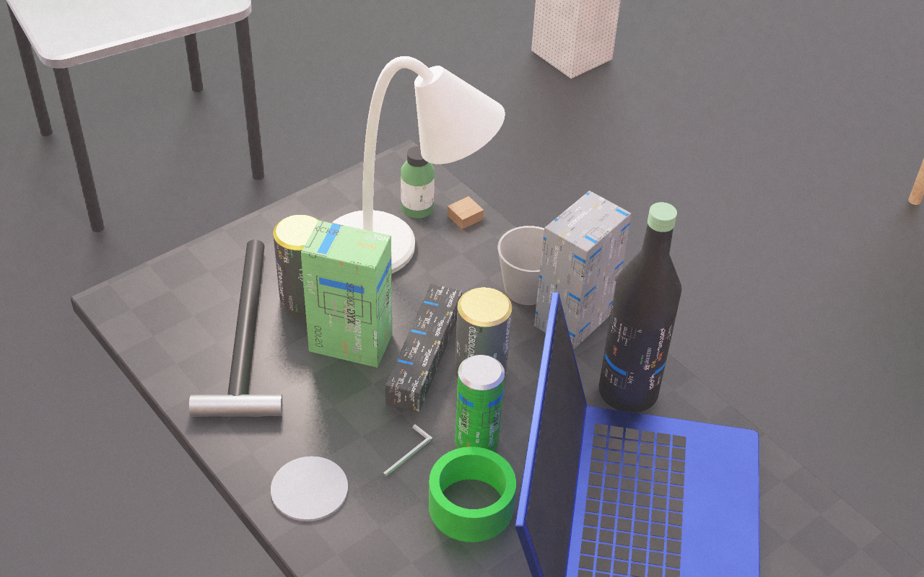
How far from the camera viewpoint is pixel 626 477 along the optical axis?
1.475 metres

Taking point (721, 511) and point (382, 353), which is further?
point (382, 353)

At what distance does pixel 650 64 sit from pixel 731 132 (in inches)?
12.79

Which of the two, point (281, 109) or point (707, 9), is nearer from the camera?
point (281, 109)

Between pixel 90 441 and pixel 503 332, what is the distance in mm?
1139

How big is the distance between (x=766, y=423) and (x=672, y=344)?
0.840 feet

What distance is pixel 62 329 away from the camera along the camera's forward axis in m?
2.543

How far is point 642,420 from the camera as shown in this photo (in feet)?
5.041

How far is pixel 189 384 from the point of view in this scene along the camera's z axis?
5.152ft

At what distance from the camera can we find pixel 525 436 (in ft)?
5.015

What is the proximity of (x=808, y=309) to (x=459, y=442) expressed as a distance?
137.5 centimetres

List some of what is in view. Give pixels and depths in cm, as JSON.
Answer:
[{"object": "hammer", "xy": [242, 354], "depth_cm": 157.4}]

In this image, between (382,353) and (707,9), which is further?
(707,9)

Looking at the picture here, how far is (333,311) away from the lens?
154.8 centimetres

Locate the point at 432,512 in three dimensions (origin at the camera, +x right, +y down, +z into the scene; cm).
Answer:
(-3.4, 25.5, 142.9)

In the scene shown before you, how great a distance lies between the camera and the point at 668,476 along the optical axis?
4.850 feet

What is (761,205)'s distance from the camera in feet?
9.452

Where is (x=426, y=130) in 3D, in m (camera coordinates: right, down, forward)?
(-0.043, -0.195, 1.547)
